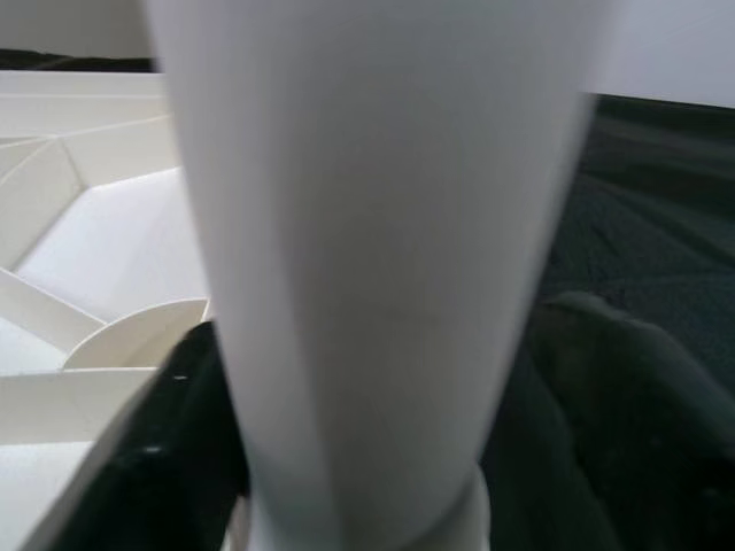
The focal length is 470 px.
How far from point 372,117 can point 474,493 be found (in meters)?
0.06

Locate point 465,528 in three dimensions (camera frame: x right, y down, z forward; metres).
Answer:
(0.015, 0.040, 0.071)

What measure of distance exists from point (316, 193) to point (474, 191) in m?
0.02

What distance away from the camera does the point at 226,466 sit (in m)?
0.06

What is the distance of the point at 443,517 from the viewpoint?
0.223ft

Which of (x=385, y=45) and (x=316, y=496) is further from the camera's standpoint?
(x=316, y=496)

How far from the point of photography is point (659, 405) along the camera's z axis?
0.202 ft

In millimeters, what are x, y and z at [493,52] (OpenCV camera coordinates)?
(12, -21, 44)

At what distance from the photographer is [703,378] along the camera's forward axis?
0.06 metres

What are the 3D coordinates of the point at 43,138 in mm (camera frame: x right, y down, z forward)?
(-186, -76, 265)

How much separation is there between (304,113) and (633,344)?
0.189 feet

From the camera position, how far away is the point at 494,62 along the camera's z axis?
1.75 inches

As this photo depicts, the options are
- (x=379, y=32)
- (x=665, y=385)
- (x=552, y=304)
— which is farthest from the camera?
(x=552, y=304)

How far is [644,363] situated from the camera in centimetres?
6.5

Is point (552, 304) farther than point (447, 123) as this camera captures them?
Yes

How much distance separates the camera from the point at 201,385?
62 mm

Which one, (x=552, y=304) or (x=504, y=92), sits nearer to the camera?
(x=504, y=92)

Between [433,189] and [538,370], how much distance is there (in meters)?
0.05

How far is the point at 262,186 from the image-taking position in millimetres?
51

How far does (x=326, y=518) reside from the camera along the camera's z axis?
0.07 meters

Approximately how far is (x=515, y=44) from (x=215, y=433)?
0.06m

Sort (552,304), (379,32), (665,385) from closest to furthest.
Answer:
(379,32)
(665,385)
(552,304)
